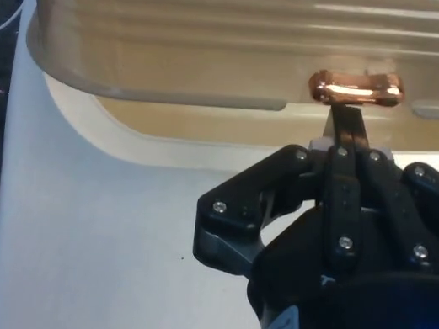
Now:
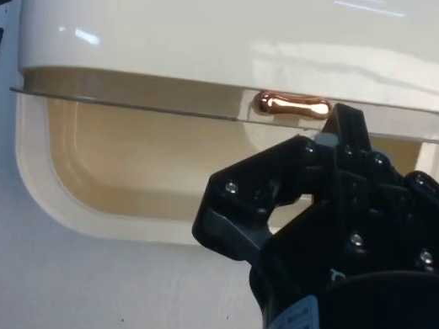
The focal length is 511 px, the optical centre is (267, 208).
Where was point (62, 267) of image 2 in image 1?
[116, 202]
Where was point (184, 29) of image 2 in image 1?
out of view
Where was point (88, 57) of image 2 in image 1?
out of view
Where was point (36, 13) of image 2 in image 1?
out of view
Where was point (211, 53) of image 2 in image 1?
out of view
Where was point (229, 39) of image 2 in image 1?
out of view
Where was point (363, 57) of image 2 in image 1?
out of view
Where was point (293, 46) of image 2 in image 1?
out of view
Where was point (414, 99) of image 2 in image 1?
out of view
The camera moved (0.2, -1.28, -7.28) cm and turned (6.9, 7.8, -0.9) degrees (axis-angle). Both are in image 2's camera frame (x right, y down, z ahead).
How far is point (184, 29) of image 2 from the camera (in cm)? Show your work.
In image 1: out of view, so can't triangulate
Depth by eye ≈ 27.7 cm
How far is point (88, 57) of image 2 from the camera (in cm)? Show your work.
In image 1: out of view, so can't triangulate
Depth by eye ≈ 26.9 cm
